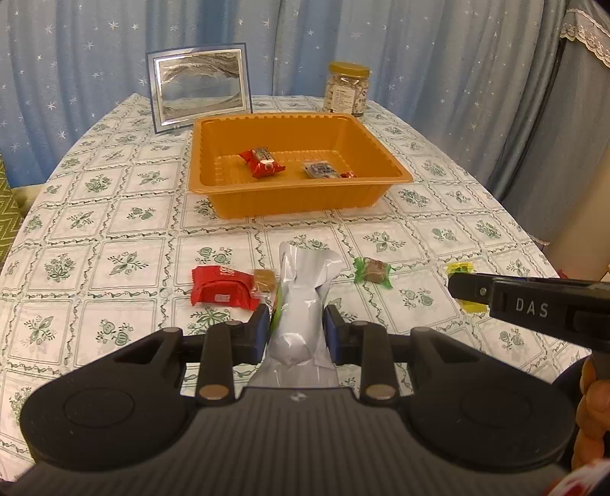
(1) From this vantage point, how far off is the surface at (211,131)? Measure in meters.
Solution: 0.410 meters
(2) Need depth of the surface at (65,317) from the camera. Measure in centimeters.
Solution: 20.7 centimeters
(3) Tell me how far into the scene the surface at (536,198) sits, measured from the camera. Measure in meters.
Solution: 0.943 meters
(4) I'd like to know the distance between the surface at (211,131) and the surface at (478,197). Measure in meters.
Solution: 0.485 meters
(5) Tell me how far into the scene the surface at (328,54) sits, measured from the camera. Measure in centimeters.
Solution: 75.1 centimeters
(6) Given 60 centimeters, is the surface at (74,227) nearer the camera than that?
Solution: Yep
